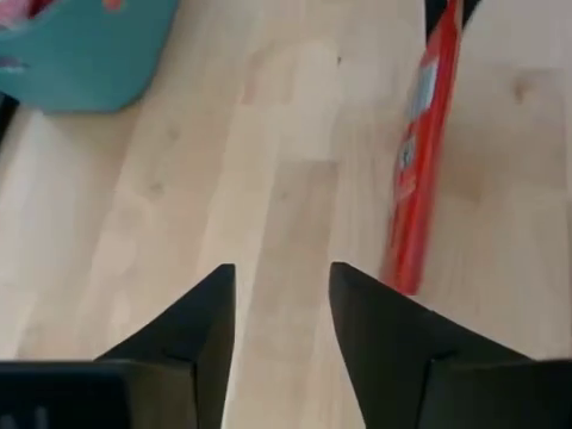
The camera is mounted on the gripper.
How far back from the lens is the bag at (423, 155)?
(A) 17 cm (B) 9 cm (C) 4 cm
-> A
To aim the TCP right at the bag at (423, 155), is that up or down in the image?
(A) down (B) up
-> B
Camera view: the bag at (423, 155) left or right of the gripper?
(A) left (B) right
-> B
